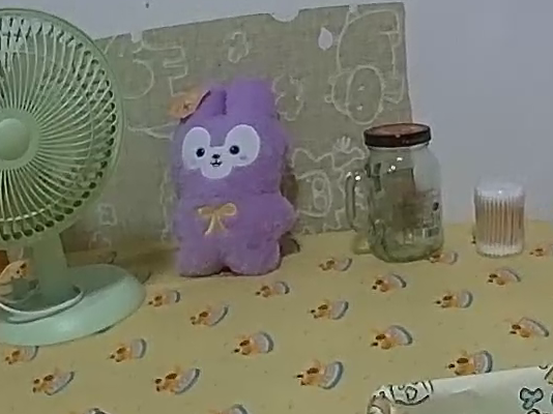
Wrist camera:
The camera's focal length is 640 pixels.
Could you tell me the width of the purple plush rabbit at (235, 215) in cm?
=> 12.0 centimetres
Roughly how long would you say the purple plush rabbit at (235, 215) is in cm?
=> 22.0 centimetres
